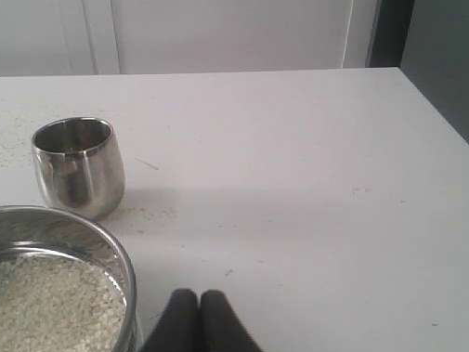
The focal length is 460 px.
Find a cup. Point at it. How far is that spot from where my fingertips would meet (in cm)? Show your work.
Where the fingertips would meet: at (199, 331), depth ≈ 12.0 cm
Cup: at (79, 167), depth ≈ 36.1 cm
Forward = object depth − fingertip depth = 36.1 − 12.0 = 24.1 cm
Right of the fingertips ≈ -9.1 cm
Down from the fingertips ≈ -6.2 cm
Total distance = √(forward² + right² + down²) = √(24.1² + (-9.1)² + (-6.2)²) = 26.5 cm
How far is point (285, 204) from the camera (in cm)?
41.5
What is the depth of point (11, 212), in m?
0.32
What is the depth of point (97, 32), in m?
0.95
